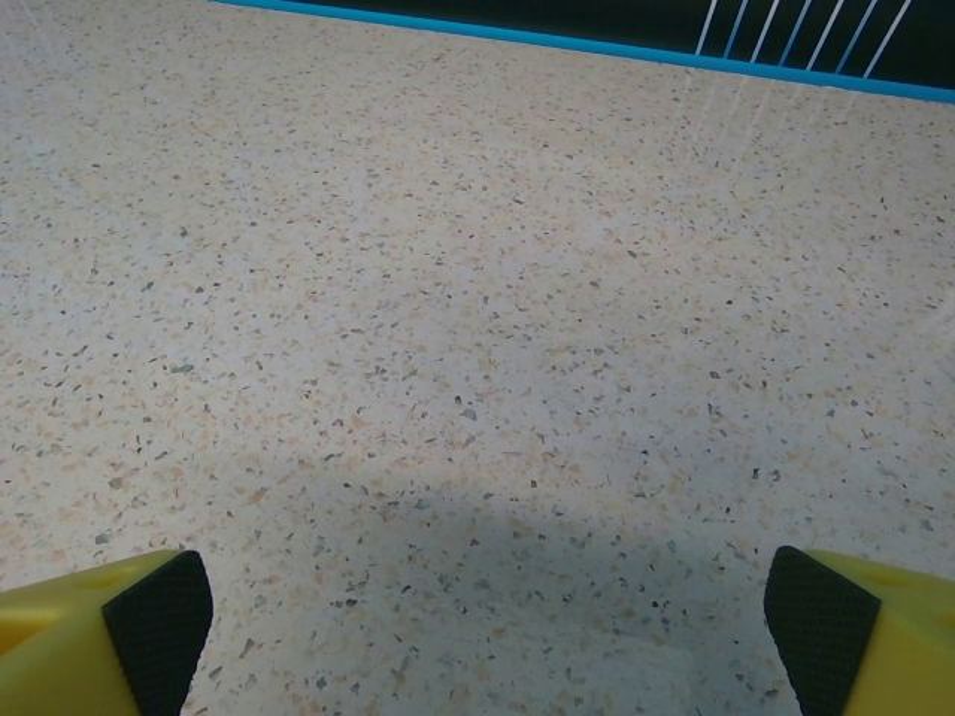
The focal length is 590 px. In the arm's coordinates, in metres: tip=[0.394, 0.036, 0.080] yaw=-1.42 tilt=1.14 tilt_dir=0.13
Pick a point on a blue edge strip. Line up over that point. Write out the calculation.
Blue edge strip: at (813, 75)
Spot straight below the gripper: (471, 676)
Offset right in the image: about 0.209 m
Offset up in the image: about 0.336 m
Image right, in the arm's axes = (cos(yaw), sin(yaw)) = (cos(-1.42), sin(-1.42)) = (0.150, -0.989)
Image up, in the arm's axes = (-sin(yaw), cos(yaw)) = (0.989, 0.150)
Move = offset right * image right + offset up * image up = 0.209 * (0.150, -0.989) + 0.336 * (0.989, 0.150) = (0.364, -0.156) m
Target = tip + move = (0.394, 0.036) + (0.364, -0.156) = (0.758, -0.120) m
Distance to move = sqrt(0.364^2 + (-0.156)^2) = 0.396 m
Lined up before moving (within 0.02 m)? 0.396 >= 0.02, so no
